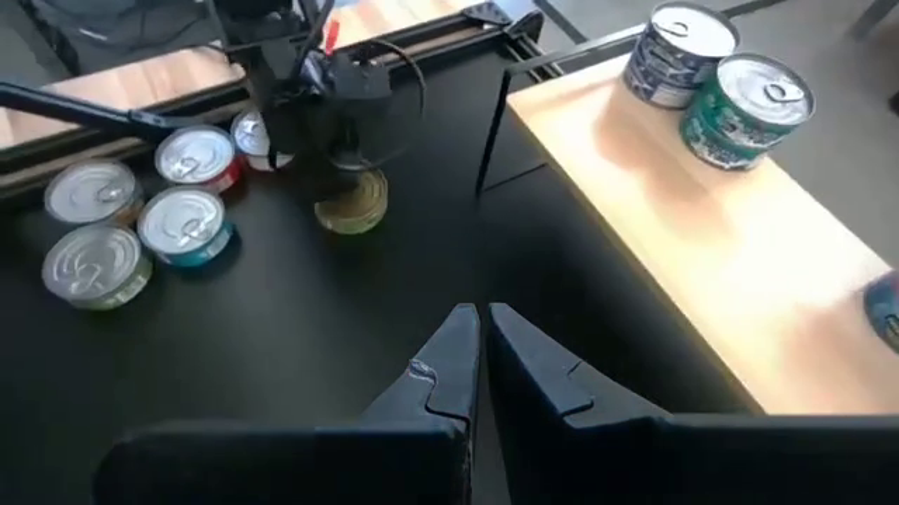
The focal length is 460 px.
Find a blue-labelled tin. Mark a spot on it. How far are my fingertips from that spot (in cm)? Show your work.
Where the fingertips would meet: pixel (492, 329), depth ≈ 10.9 cm
Blue-labelled tin: pixel (186, 230), depth ≈ 47.2 cm
Ahead = object depth − fingertip depth = 47.2 − 10.9 = 36.3 cm
Right of the fingertips ≈ -28.1 cm
Down from the fingertips ≈ -3.9 cm
Distance = √(ahead² + right² + down²) = √(36.3² + (-28.1)² + (-3.9)²) = 46.1 cm
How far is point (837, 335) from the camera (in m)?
0.348
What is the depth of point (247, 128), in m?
0.551
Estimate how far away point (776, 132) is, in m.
0.377
